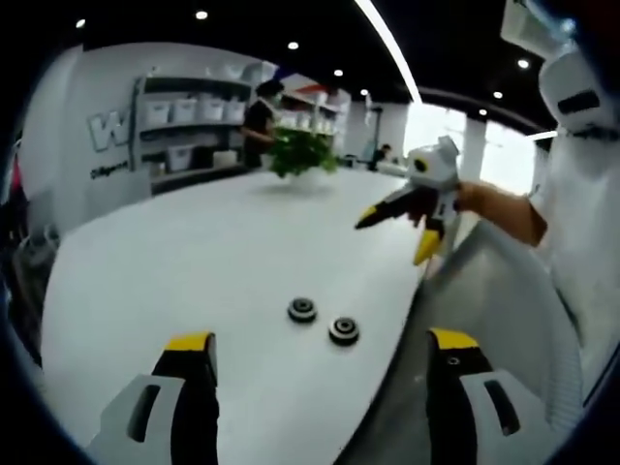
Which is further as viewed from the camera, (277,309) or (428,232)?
(277,309)

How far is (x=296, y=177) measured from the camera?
36.70 inches

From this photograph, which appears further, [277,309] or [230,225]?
[230,225]

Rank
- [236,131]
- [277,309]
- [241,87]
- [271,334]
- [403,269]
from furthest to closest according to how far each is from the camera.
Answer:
[236,131], [241,87], [403,269], [277,309], [271,334]

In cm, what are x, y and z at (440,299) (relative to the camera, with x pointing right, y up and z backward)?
(21.1, -10.5, -29.5)

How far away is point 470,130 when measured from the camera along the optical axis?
3.471 metres

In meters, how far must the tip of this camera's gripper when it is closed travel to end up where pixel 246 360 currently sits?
0.170

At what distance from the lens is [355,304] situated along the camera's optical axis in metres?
0.331

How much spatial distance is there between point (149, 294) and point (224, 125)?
8.377ft

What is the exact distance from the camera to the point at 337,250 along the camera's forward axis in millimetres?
493

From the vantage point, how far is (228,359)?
215mm

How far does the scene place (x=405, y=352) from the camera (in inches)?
9.89

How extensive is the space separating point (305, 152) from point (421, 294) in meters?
0.729

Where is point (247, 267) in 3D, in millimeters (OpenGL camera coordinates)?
(-140, -60, -399)

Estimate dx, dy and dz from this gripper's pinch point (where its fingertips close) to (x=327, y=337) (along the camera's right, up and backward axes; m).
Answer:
(0.012, -0.081, -0.151)

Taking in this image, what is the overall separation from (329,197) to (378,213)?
0.646m

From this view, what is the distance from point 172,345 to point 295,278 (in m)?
0.311

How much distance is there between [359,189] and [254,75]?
225.9 centimetres

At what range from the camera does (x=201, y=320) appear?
26.4cm

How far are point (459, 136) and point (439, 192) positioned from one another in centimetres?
534.3

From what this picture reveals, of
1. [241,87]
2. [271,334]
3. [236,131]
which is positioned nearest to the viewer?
[271,334]

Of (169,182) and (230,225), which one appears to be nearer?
(230,225)

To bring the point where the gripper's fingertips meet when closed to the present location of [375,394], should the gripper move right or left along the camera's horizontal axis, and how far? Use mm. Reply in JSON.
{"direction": "right", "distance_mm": 67}

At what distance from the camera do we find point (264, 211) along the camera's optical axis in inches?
27.50

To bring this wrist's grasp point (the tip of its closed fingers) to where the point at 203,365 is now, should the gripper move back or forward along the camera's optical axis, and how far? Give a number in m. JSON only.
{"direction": "back", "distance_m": 0.048}

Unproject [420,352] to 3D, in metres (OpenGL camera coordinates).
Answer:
(0.154, -0.169, -0.243)

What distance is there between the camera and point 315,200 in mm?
866
